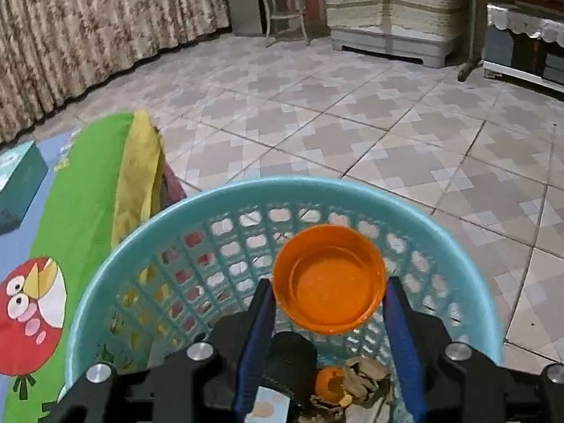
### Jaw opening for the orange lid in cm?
3.9

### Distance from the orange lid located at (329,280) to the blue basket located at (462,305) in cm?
10.5

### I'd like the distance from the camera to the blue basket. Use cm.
18.4

